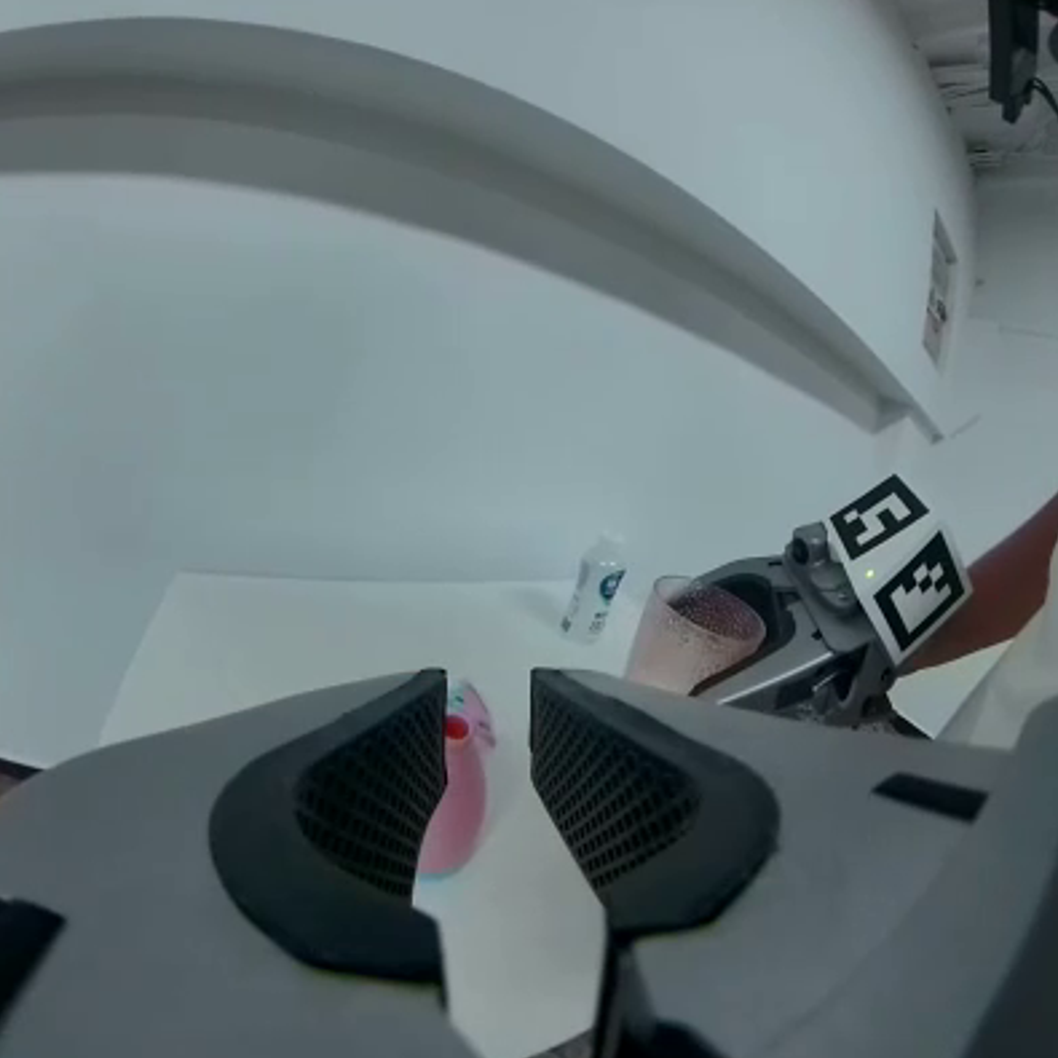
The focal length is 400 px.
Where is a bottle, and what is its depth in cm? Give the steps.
Position in the image: (601, 569)
Edge pixels: (579, 639), (613, 534)
Size in pixels = √((613 - 579)² + (639 - 534)²) = 110 px
True size ≈ 17.9 cm
Depth = focal length × true size / size in pixels = 400 × 17.9 / 110 = 65.1 cm
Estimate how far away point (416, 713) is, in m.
0.093
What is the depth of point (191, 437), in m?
0.546
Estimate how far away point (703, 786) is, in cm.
5.2
